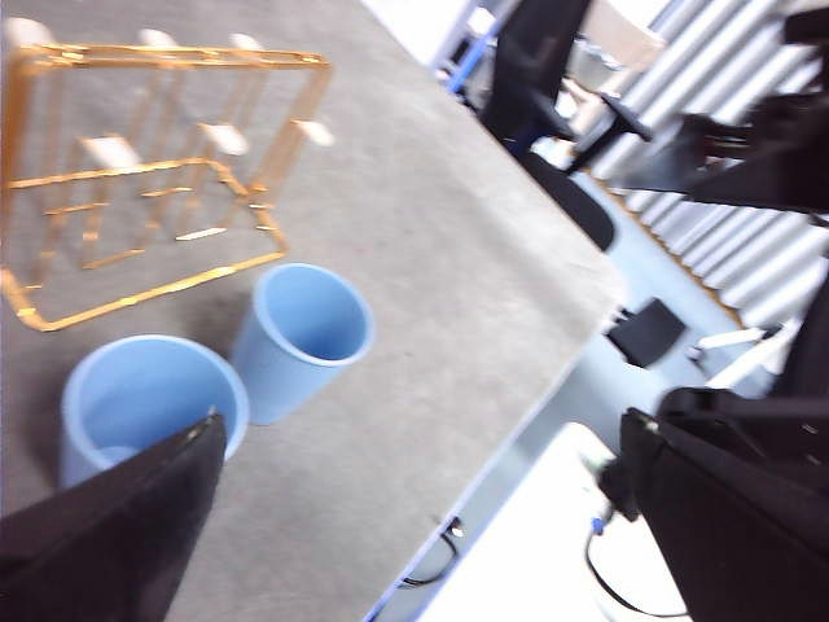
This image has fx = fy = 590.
Horizontally, the pale blue cup located at (306, 327) is offset from the gripper to the left.
The approach-axis offset between the TCP and the pale blue cup located at (306, 327) is 29.7 centimeters.
